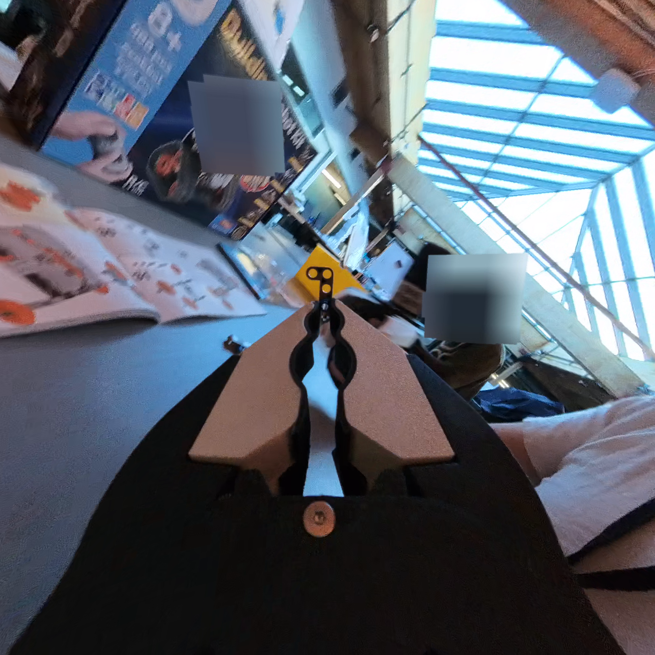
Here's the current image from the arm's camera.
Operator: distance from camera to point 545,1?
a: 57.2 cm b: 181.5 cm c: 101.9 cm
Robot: b
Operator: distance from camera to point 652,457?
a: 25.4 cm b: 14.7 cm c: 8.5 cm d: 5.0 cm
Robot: a
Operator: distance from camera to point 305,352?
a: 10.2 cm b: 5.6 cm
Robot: a
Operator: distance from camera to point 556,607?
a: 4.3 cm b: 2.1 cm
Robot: a
